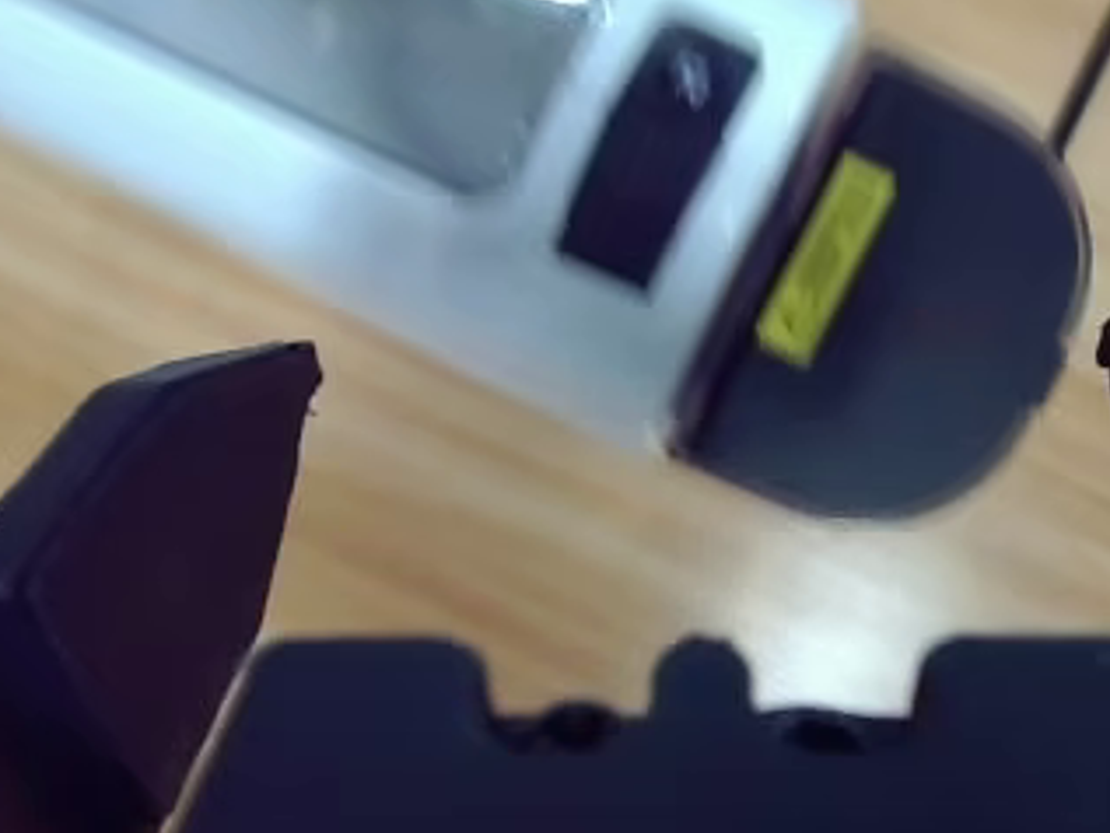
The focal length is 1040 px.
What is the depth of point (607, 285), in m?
0.181
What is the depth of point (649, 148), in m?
0.176
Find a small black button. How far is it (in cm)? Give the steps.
Position in the image: (656, 145)
Endpoints: (596, 267), (712, 35)
Apparent span = √((712 - 596)² + (267 - 35)²) = 259 px
Real span ≈ 4.4 cm
Depth = focal length × real span / apparent span = 1040 × 4.4 / 259 = 17.7 cm
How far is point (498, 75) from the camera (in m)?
0.177
